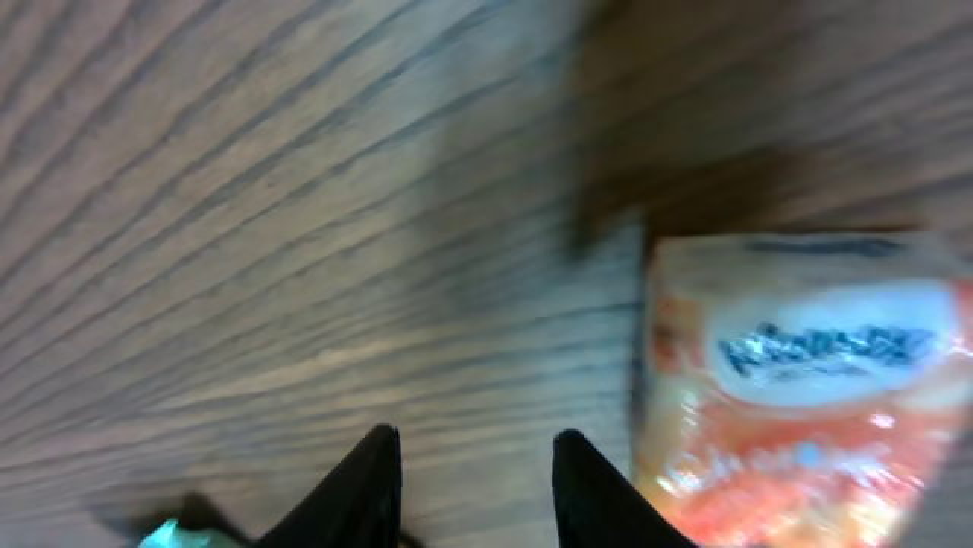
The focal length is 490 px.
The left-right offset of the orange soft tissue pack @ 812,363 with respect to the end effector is 6 cm right.
